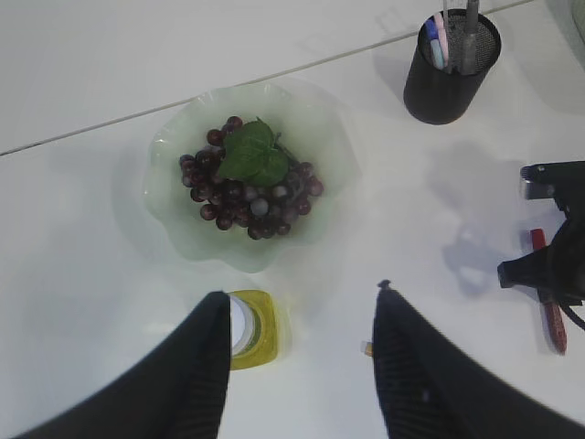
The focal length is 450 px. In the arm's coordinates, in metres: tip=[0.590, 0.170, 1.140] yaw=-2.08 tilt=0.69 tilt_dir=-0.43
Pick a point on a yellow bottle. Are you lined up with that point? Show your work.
Yellow bottle: pixel (257, 336)
Spot straight below the gripper: (319, 348)
Error right in the image ~ -0.043 m
Error up in the image ~ 0.006 m
Image right, in the arm's axes = (cos(yaw), sin(yaw)) = (cos(-2.08), sin(-2.08)) = (-0.487, -0.873)
Image up, in the arm's axes = (-sin(yaw), cos(yaw)) = (0.873, -0.487)
Move = error right * image right + error up * image up = -0.043 * (-0.487, -0.873) + 0.006 * (0.873, -0.487) = (0.026, 0.035) m
New position = tip + move = (0.590, 0.170) + (0.026, 0.035) = (0.616, 0.205) m
Length of the move = sqrt(0.026**2 + 0.035**2) = 0.044 m
Lined up (within 0.02 m)? 0.044 >= 0.02, so no
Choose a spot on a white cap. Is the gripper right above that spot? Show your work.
White cap: pixel (242, 317)
Spot straight below the gripper: (319, 348)
Error right in the image ~ -0.048 m
Error up in the image ~ 0.016 m
Image right, in the arm's axes = (cos(yaw), sin(yaw)) = (cos(-2.08), sin(-2.08)) = (-0.487, -0.873)
Image up, in the arm's axes = (-sin(yaw), cos(yaw)) = (0.873, -0.487)
Move = error right * image right + error up * image up = -0.048 * (-0.487, -0.873) + 0.016 * (0.873, -0.487) = (0.037, 0.034) m
New position = tip + move = (0.590, 0.170) + (0.037, 0.034) = (0.627, 0.204) m
Length of the move = sqrt(0.037**2 + 0.034**2) = 0.050 m
Lined up (within 0.02 m)? 0.050 >= 0.02, so no
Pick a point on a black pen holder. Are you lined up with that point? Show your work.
Black pen holder: pixel (437, 95)
Spot straight below the gripper: (319, 348)
Error right in the image ~ 0.132 m
Error up in the image ~ 0.265 m
Image right, in the arm's axes = (cos(yaw), sin(yaw)) = (cos(-2.08), sin(-2.08)) = (-0.487, -0.873)
Image up, in the arm's axes = (-sin(yaw), cos(yaw)) = (0.873, -0.487)
Move = error right * image right + error up * image up = 0.132 * (-0.487, -0.873) + 0.265 * (0.873, -0.487) = (0.167, -0.244) m
New position = tip + move = (0.590, 0.170) + (0.167, -0.244) = (0.757, -0.074) m
Length of the move = sqrt(0.167**2 + (-0.244)**2) = 0.296 m
Lined up (within 0.02 m)? 0.296 >= 0.02, so no
